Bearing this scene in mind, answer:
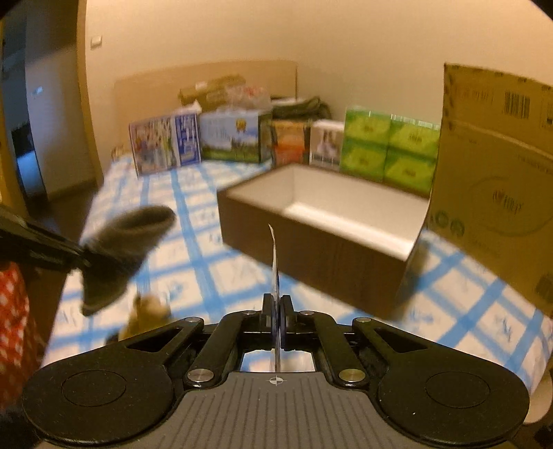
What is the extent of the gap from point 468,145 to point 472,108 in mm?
80

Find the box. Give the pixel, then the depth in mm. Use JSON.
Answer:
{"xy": [318, 235], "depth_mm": 349}

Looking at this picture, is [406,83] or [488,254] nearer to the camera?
[488,254]

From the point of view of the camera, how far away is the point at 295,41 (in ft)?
5.139

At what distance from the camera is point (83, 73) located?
1.091m

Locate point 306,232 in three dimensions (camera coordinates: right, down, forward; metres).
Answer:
(0.042, -0.009, 0.361)

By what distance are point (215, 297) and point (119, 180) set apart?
82.7cm

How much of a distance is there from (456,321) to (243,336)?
1.279 ft

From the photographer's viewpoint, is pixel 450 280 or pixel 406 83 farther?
pixel 406 83

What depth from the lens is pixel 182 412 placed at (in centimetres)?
4.2

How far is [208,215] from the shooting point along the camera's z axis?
0.624 metres

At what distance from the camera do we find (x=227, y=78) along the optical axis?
1415 mm

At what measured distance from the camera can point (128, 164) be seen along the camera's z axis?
1.094 meters

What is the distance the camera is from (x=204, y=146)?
3.316 feet

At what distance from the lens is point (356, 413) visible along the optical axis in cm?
4.3

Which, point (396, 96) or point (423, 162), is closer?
point (423, 162)

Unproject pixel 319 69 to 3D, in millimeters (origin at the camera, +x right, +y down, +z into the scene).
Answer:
(293, -1154, 1475)

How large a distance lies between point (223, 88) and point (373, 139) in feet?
3.768

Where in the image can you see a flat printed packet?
(274, 263)
